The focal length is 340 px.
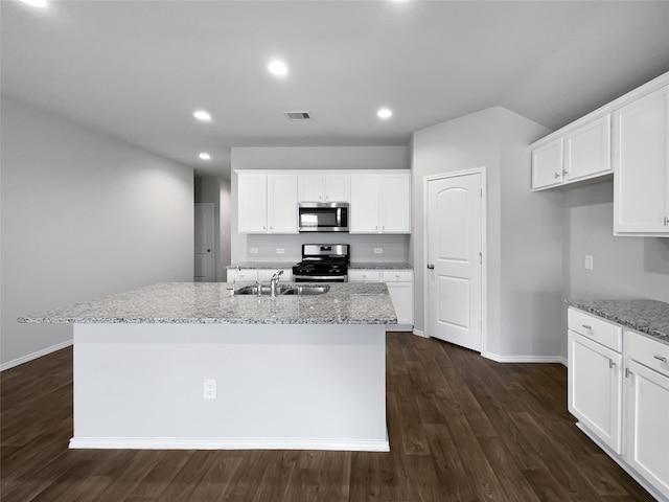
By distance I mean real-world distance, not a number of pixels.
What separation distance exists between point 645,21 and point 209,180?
762 cm

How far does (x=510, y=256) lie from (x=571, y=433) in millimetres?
1756

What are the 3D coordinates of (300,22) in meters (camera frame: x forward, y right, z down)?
(2.23, -0.23, -1.52)

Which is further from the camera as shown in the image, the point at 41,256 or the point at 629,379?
the point at 41,256

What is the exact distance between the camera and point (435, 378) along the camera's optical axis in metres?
3.14

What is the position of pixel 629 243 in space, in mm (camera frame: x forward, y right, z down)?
(2574, 2266, -60)

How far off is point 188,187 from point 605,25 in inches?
262

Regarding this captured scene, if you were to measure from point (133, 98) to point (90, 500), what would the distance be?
3.44 m

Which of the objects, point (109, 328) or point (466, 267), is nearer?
point (109, 328)

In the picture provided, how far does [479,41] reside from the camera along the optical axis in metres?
2.43

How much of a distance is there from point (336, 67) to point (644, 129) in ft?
7.13

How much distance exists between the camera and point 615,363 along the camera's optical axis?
6.24 feet

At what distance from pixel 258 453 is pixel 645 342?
2223 millimetres

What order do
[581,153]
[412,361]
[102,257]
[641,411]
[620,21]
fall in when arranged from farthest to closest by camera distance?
[102,257] > [412,361] > [581,153] > [620,21] > [641,411]

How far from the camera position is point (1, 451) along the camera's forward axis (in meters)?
2.09

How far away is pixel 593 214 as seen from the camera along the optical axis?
3021 millimetres

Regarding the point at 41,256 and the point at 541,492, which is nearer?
the point at 541,492

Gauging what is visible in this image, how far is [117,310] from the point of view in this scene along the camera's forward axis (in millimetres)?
1997

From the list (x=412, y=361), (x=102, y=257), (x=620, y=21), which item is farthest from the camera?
(x=102, y=257)

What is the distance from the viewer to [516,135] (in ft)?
11.6

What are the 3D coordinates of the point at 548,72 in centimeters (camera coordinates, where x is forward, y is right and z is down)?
(277, 177, -147)

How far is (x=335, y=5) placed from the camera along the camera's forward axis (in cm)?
207

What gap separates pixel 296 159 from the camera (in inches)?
206
